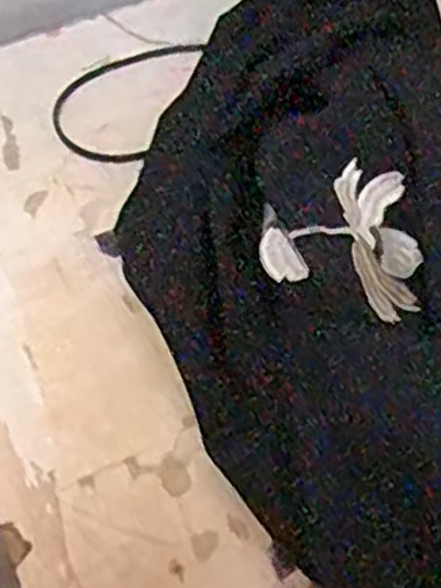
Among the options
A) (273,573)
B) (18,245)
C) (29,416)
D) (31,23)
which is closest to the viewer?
(273,573)

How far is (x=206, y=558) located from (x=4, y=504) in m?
0.082

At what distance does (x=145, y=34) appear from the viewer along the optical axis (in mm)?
511

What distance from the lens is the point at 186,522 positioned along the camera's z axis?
0.338 metres

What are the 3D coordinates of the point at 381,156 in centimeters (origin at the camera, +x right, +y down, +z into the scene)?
(6.8, -5.8, 35.1)

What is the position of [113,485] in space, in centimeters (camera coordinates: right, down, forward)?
(-4.1, 7.4, 34.9)

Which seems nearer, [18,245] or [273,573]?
[273,573]

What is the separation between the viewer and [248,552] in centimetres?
32.8

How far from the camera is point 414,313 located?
0.329 meters

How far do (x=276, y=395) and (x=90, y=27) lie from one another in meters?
0.282

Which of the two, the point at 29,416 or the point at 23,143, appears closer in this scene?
the point at 29,416

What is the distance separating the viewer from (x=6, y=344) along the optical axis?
38.9 centimetres

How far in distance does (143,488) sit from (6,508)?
5.2cm

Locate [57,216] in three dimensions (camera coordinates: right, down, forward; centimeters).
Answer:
(-8.1, -3.9, 43.2)

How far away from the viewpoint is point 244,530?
33.3 centimetres

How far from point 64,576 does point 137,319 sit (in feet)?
0.359

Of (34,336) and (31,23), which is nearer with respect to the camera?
(34,336)

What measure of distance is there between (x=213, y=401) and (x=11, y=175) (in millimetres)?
185

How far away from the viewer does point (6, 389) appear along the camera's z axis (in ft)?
1.237

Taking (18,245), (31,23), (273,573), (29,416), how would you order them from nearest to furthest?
(273,573), (29,416), (18,245), (31,23)

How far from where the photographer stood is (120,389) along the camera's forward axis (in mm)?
370

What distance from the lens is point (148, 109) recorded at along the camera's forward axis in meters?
0.475

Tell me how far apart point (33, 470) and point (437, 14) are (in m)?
0.327
